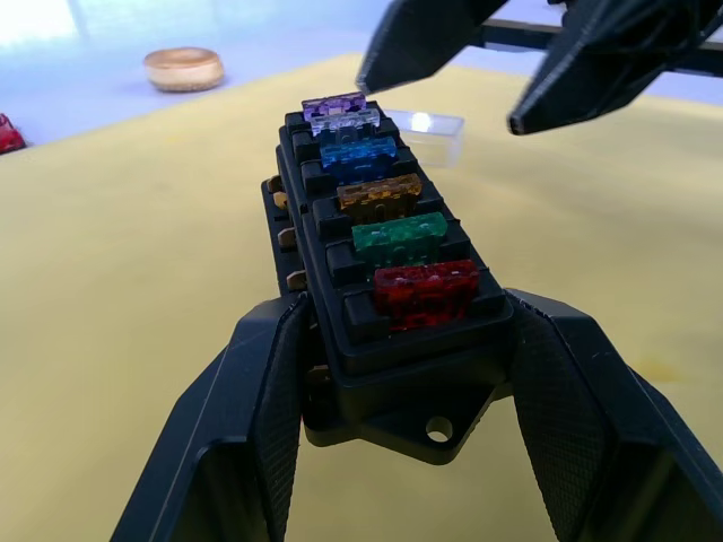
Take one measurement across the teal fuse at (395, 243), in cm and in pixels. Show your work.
Physical size ≈ 1.9 cm
Edge pixels: (356, 250), (443, 236)
Size in the image = √((443 - 356)² + (250 - 236)²) = 88 px
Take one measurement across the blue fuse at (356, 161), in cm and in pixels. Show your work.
Physical size ≈ 1.9 cm
Edge pixels: (323, 167), (395, 156)
Size in the image = √((395 - 323)² + (167 - 156)²) = 73 px
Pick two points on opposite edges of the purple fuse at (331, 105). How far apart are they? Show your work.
Physical size ≈ 2.1 cm
Edge pixels: (302, 111), (366, 98)
Size in the image = √((366 - 302)² + (111 - 98)²) = 65 px
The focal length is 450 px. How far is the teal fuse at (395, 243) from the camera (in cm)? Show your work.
Depth = focal length × physical size / size in the image = 450 × 1.9 / 88 = 9.7 cm
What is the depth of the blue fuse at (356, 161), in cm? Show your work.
Depth = focal length × physical size / size in the image = 450 × 1.9 / 73 = 11.7 cm
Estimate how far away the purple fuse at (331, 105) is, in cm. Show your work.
Depth = focal length × physical size / size in the image = 450 × 2.1 / 65 = 14.5 cm
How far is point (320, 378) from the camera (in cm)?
9.1
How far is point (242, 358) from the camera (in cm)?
7.0
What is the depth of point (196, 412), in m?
0.062
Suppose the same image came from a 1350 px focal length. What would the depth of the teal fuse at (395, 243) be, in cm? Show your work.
Depth = focal length × physical size / size in the image = 1350 × 1.9 / 88 = 29.1 cm
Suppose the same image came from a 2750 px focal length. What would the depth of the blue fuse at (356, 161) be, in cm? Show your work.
Depth = focal length × physical size / size in the image = 2750 × 1.9 / 73 = 71.6 cm
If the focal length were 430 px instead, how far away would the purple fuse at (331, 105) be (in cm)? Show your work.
Depth = focal length × physical size / size in the image = 430 × 2.1 / 65 = 13.9 cm
